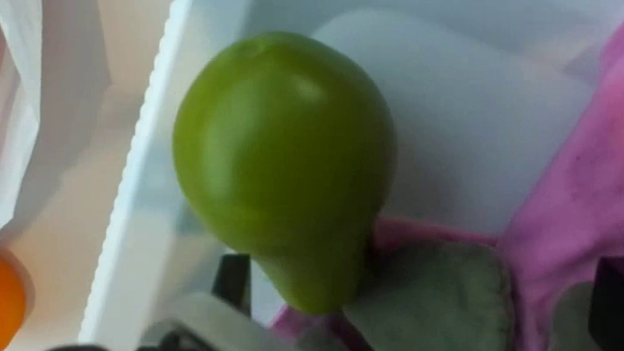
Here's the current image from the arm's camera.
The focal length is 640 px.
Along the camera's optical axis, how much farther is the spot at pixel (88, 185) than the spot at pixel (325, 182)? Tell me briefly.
About 234 millimetres further away.

